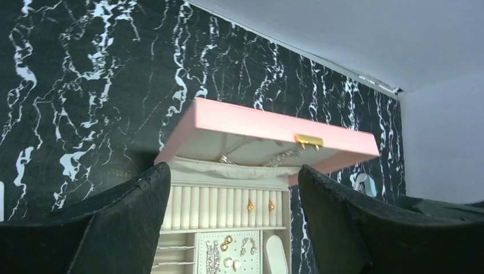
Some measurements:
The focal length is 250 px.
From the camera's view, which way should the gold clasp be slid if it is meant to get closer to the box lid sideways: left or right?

left

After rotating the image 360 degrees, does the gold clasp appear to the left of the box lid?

no

